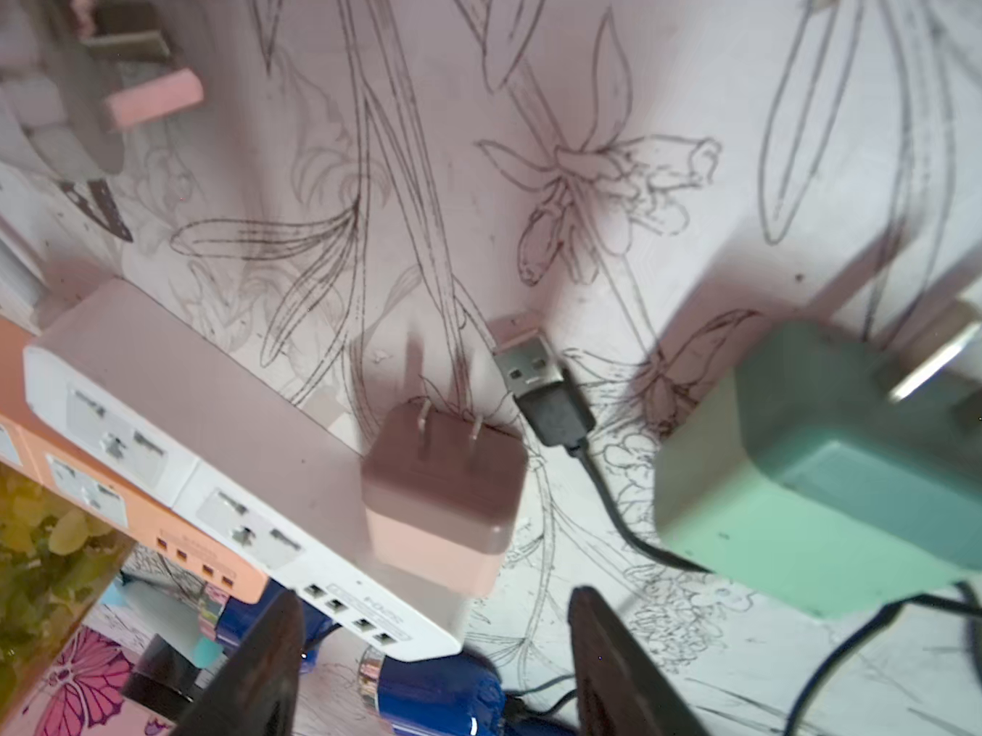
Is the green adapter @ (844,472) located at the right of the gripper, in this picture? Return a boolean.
true
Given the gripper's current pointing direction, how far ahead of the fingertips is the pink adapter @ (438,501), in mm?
30 millimetres
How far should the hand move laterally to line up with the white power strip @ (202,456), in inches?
left 2.7 inches
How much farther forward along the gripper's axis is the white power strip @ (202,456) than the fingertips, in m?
0.051 metres
